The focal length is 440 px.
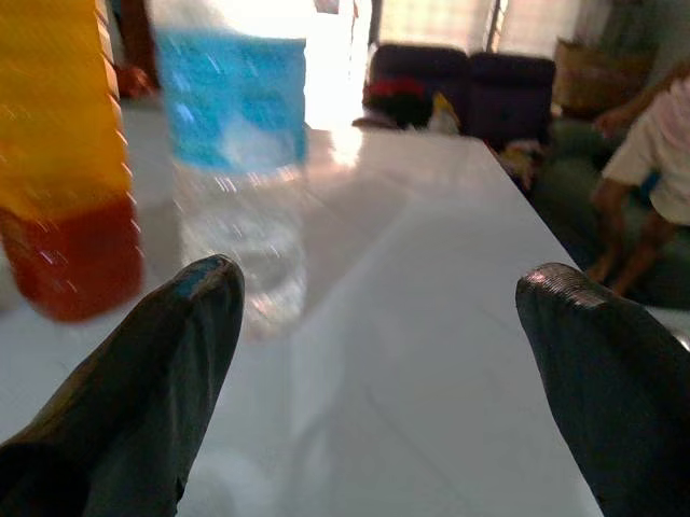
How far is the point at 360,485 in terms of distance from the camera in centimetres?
16.4

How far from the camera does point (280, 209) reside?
0.663 feet

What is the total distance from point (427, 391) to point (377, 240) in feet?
0.543

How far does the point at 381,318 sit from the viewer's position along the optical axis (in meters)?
0.261

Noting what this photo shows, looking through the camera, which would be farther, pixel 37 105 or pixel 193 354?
pixel 37 105

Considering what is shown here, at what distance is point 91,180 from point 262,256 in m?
0.090

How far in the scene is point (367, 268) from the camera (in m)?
0.314

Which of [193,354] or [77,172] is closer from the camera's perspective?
[193,354]

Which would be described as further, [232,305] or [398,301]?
[398,301]

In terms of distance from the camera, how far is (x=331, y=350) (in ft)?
0.753

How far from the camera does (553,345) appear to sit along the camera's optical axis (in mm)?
85

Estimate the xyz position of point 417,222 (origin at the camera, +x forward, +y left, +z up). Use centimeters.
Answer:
(39.9, -6.7, 2.7)

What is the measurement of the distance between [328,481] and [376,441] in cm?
2.8

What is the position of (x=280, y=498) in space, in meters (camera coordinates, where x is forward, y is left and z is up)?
(0.156, 0.023, -0.089)

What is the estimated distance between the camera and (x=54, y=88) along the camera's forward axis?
7.25 inches

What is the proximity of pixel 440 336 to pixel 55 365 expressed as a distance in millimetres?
197

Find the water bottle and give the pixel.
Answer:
[232, 162]

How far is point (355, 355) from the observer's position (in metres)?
0.228
